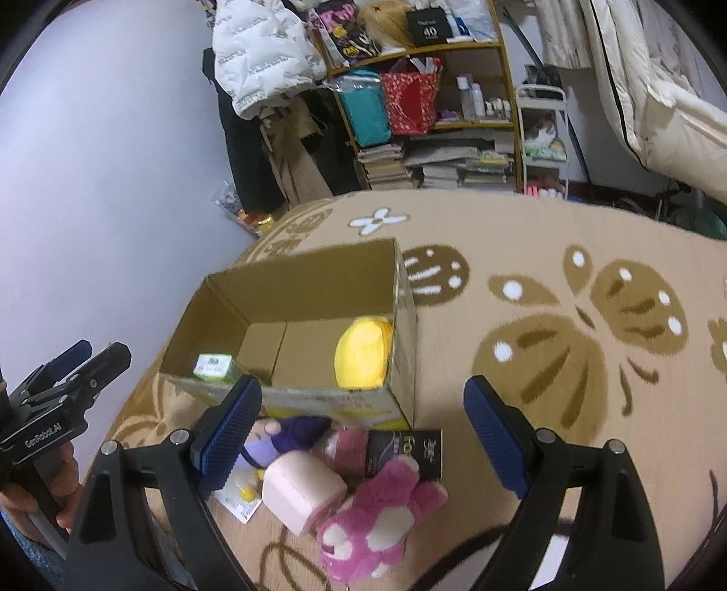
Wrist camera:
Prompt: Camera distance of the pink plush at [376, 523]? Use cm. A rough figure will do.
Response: Somewhere near 16 cm.

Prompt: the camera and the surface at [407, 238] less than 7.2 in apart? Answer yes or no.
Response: no

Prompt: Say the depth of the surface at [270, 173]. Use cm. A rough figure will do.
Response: Depth: 111 cm.

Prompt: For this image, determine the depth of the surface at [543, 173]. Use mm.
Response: Roughly 958 mm from the viewpoint.

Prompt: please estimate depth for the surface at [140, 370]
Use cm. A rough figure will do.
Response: Roughly 97 cm.

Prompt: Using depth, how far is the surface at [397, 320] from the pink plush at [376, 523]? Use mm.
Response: Roughly 155 mm.

